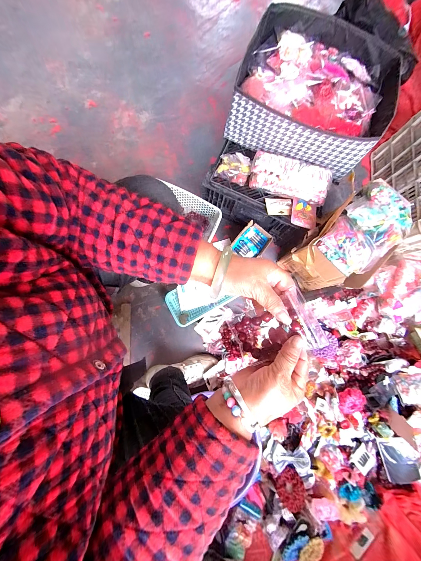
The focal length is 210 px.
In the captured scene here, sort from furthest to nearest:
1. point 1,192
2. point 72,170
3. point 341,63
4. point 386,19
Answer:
point 386,19, point 341,63, point 72,170, point 1,192

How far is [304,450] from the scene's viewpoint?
0.669 meters

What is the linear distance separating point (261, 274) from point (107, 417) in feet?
0.791

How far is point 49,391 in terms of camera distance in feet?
0.525

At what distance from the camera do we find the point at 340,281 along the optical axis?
1.908 ft

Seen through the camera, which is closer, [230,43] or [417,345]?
[417,345]

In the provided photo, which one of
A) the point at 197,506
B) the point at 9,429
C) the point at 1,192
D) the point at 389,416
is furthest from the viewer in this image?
the point at 389,416

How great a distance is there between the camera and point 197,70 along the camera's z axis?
94.4cm

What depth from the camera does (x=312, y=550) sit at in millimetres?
671

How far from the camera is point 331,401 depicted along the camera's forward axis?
703mm

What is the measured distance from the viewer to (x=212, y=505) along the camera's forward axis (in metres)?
0.208

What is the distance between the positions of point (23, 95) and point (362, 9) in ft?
4.794

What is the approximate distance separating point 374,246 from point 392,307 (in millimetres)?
363

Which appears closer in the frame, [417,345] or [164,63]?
[417,345]

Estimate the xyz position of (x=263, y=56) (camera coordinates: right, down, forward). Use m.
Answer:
(0.148, -0.627, 0.560)

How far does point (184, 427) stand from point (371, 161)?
4.064 feet

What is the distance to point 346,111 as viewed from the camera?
0.545 m

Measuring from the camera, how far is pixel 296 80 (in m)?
0.513

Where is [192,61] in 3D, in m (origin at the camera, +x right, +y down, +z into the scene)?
(-0.085, -1.028, 0.939)

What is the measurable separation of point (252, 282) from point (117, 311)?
62.1cm

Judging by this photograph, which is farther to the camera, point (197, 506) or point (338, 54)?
point (338, 54)

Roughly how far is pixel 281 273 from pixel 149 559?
309 mm

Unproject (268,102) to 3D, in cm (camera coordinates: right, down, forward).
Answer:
(14.9, -46.2, 52.2)
